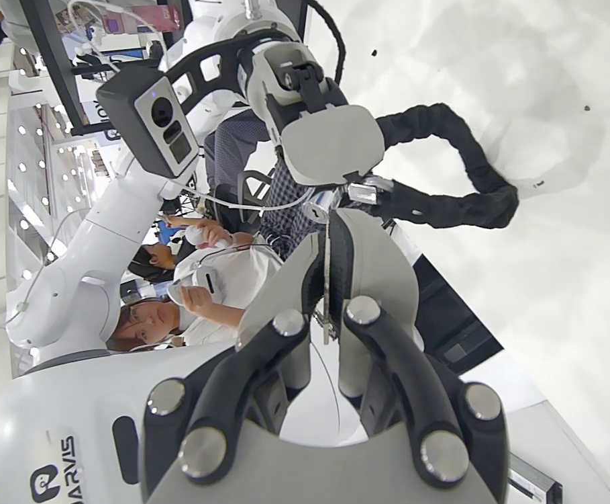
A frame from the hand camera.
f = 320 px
[request] Does the camera see the spot at pixel (595, 148) at a greater distance than the spot at pixel (551, 236)?
[reply] No
[request] Does the camera see the spot at pixel (12, 469) at a greater distance than the spot at pixel (245, 76)?
[reply] Yes
[request] Does the camera see the spot at pixel (604, 58) at a greater distance than the spot at pixel (74, 474)?
[reply] No
[request] In the actual world, the spot at pixel (245, 76) is how far from the spot at pixel (604, 58)? Report lengths in centimeters. Leave out the unit.
[reply] 29.7
[request] Estimate how far from the lens the spot at pixel (279, 54) is. Report lengths in centimeters. Leave out the unit.
[reply] 20.6
[request] Can you measure the spot at pixel (551, 236) to the spot at pixel (74, 474)? Report lengths in centimeters. Leave out the unit.
[reply] 54.1
